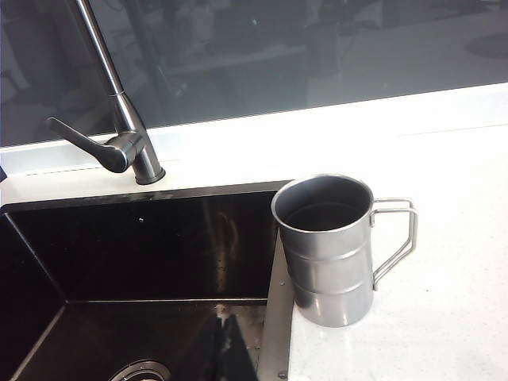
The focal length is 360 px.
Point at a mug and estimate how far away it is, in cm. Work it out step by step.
Pixel: (325, 213)
Opposite edges: (334, 175), (369, 307)
Apparent size = sqrt((369 - 334)^2 + (307 - 175)^2) = 137 px
Real size ≈ 11.3 cm
Depth = focal length * real size / apparent size = 360 * 11.3 / 137 = 29.7 cm
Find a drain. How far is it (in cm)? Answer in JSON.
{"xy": [145, 369], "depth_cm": 52.5}
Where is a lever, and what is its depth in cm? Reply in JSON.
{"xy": [117, 154], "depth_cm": 49.1}
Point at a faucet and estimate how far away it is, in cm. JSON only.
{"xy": [131, 148], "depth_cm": 51.5}
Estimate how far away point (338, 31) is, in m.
0.51
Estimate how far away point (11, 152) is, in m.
0.67
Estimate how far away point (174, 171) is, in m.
0.59
